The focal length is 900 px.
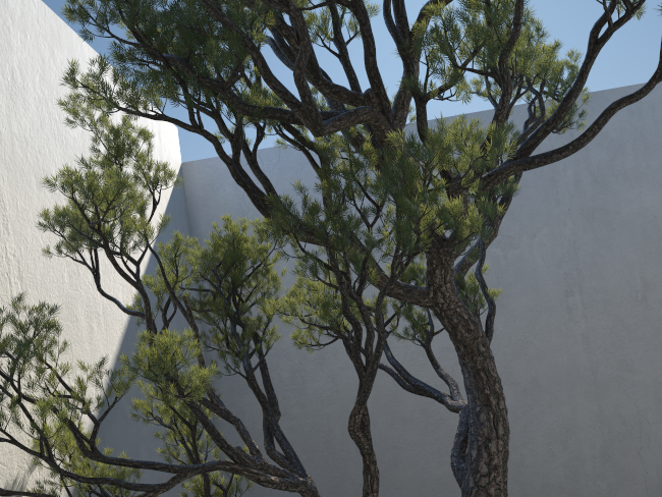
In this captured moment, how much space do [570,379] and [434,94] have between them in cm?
364

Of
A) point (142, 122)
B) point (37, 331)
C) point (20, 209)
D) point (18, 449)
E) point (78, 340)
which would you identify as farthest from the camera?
point (142, 122)

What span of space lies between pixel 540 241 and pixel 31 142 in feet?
11.1

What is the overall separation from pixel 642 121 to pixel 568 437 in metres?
2.08

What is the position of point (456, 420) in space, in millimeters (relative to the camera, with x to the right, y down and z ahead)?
(831, 1129, 5882)

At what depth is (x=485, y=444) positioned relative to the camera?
9.72 ft

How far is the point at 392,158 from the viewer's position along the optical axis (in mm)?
2833

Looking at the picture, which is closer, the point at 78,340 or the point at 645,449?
the point at 78,340

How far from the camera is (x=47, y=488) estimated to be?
3452 millimetres

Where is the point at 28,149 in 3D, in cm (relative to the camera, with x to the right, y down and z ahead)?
(-129, -42, 386)

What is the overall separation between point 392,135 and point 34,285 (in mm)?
1981

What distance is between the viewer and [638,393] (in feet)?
18.9

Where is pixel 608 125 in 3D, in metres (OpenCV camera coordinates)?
(1.79, -0.78, 6.04)

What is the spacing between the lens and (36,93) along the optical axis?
13.3ft

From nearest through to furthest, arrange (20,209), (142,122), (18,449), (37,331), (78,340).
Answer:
(37,331) < (18,449) < (20,209) < (78,340) < (142,122)

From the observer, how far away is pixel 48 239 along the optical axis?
3902mm

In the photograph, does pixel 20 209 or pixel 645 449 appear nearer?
pixel 20 209

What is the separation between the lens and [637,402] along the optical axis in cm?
576

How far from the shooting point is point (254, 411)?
6.06m

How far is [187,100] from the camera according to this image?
101 inches

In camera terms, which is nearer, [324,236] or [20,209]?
[324,236]

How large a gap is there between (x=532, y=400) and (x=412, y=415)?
0.78 m

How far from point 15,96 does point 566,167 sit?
11.8 ft
